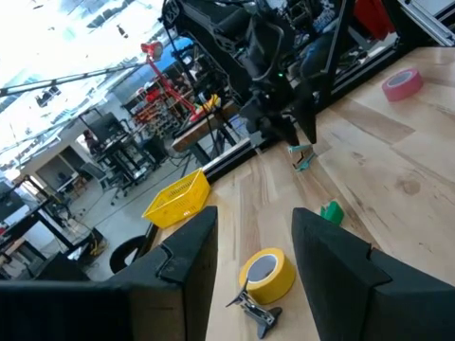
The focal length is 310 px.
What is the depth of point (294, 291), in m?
0.333
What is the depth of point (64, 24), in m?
3.929
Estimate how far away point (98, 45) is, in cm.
408.4
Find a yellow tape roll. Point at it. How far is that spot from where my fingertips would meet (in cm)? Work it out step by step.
Where the fingertips would meet: pixel (260, 227), depth: about 11.0 cm
Yellow tape roll: pixel (268, 268), depth: about 34.9 cm
Ahead = object depth - fingertip depth = 34.9 - 11.0 = 23.9 cm
Right of the fingertips: about 3.2 cm
Down from the fingertips: about 8.9 cm
Total distance = sqrt(ahead^2 + right^2 + down^2) = sqrt(23.9^2 + 3.2^2 + 8.9^2) = 25.7 cm
